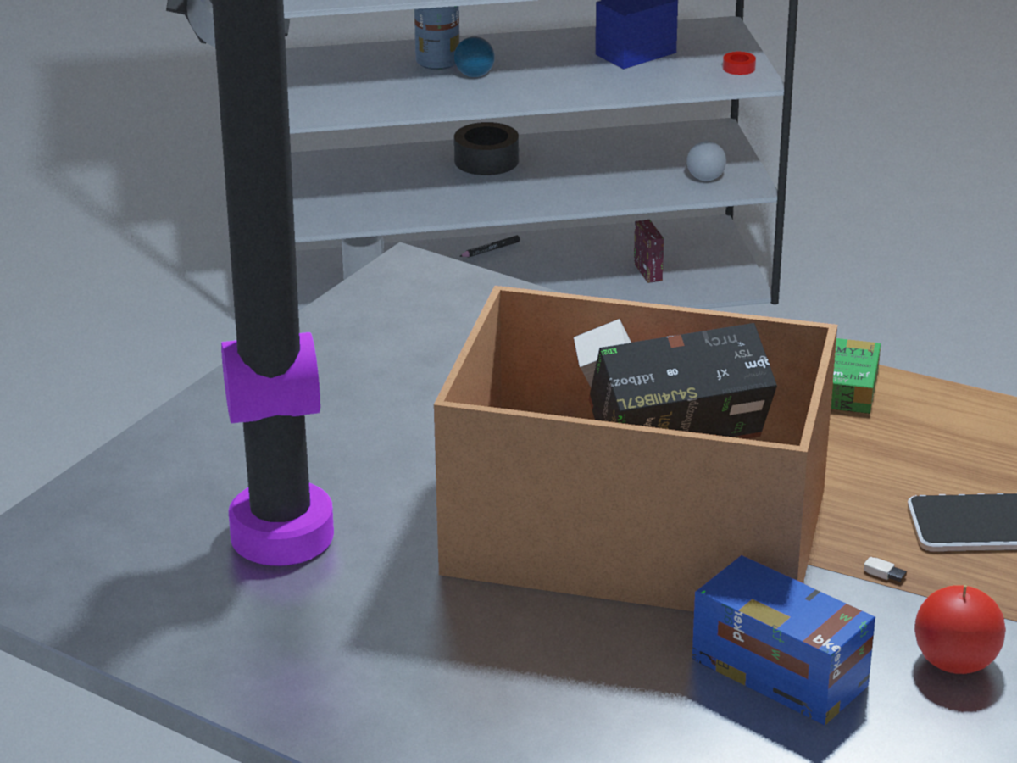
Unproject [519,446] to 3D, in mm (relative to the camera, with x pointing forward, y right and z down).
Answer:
(1778, 9, 52)

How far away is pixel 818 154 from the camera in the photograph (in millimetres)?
4315

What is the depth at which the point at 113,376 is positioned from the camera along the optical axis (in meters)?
3.633

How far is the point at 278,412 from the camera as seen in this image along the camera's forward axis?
181.2 cm

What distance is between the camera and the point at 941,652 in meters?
1.723

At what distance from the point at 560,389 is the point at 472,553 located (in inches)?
7.94

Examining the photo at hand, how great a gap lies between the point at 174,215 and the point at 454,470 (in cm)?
241.3

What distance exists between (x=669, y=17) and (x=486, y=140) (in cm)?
39.4

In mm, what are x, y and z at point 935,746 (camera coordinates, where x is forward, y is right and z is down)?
(1679, 323, 276)

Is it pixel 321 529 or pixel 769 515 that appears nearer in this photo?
pixel 769 515

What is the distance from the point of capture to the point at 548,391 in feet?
6.489

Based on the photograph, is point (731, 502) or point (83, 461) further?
point (83, 461)

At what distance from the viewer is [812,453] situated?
69.72 inches

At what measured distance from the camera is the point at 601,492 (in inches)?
70.15

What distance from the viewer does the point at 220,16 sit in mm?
1587

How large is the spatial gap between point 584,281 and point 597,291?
0.043 metres

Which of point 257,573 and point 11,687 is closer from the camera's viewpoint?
point 257,573

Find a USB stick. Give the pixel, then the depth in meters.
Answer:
[884,570], 1.853 meters
